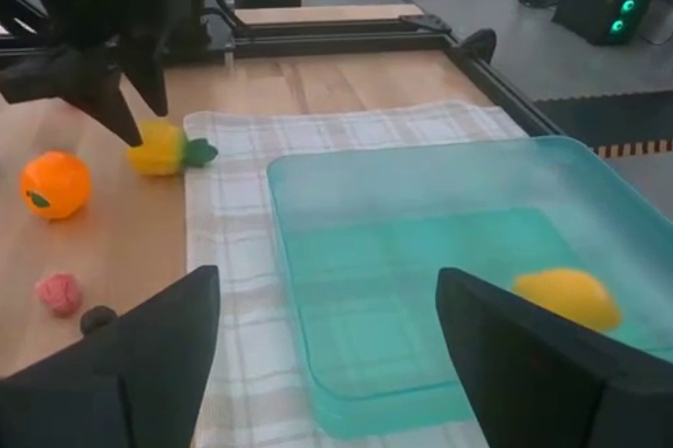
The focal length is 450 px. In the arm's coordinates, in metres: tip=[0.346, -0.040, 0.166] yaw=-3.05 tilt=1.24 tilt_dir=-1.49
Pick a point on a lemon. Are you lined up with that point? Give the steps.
Lemon: pixel (566, 290)
Spot straight below the gripper: below the image
Offset right in the image: about 0.170 m
Offset up in the image: about 0.115 m
Image right, in the arm's axes = (cos(yaw), sin(yaw)) = (cos(-3.05), sin(-3.05)) = (-0.996, -0.091)
Image up, in the arm's axes = (-sin(yaw), cos(yaw)) = (0.091, -0.996)
Move = offset right * image right + offset up * image up = 0.170 * (-0.996, -0.091) + 0.115 * (0.091, -0.996) = (-0.159, -0.130) m
Target = tip + move = (0.346, -0.040) + (-0.159, -0.130) = (0.187, -0.170) m
Distance to move = sqrt((-0.159)^2 + (-0.130)^2) = 0.205 m
Lined up (within 0.02 m)? 0.205 >= 0.02, so no
